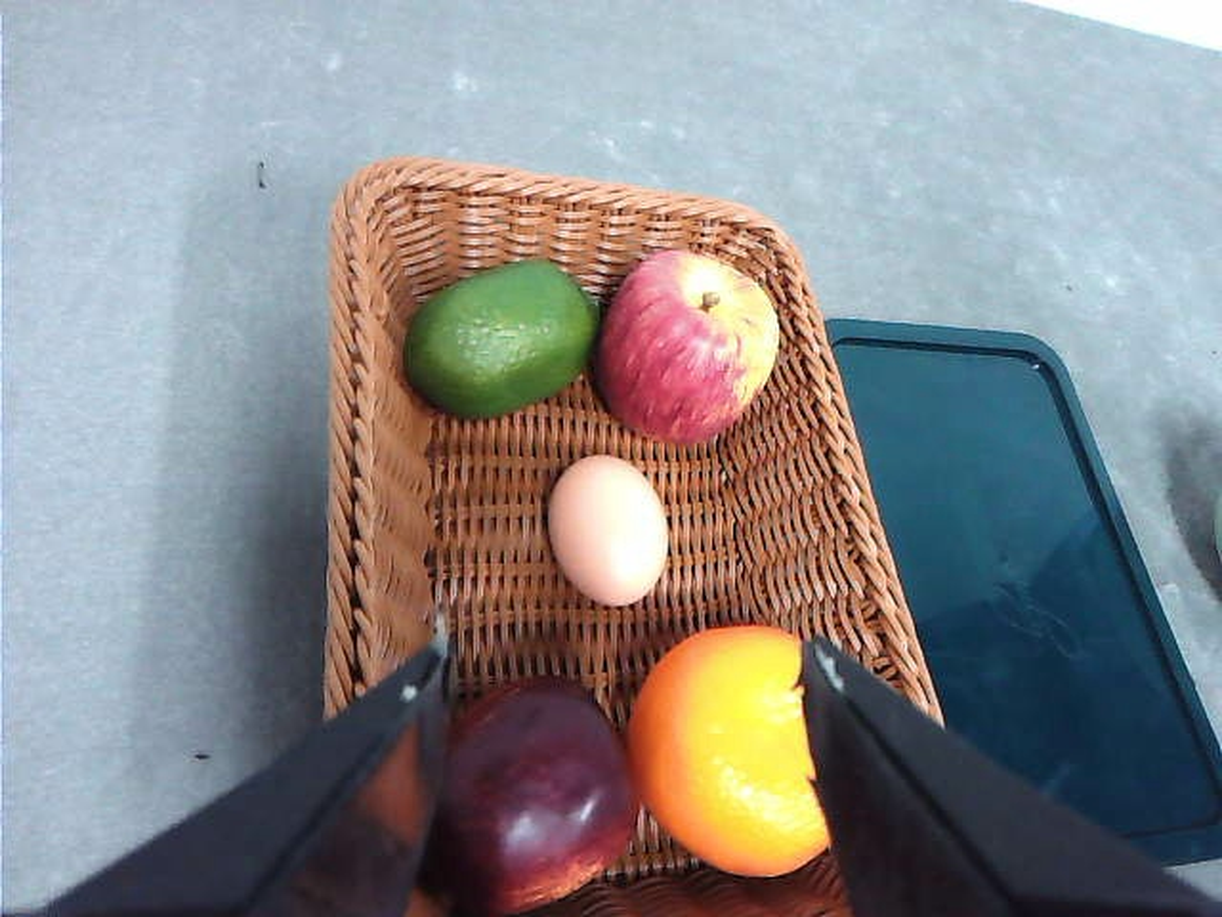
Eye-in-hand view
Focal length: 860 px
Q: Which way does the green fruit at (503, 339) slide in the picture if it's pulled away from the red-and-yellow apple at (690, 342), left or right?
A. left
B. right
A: A
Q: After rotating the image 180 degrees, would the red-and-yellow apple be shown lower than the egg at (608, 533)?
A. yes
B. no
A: A
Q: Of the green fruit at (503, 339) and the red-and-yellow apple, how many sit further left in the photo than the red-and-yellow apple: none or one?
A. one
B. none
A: A
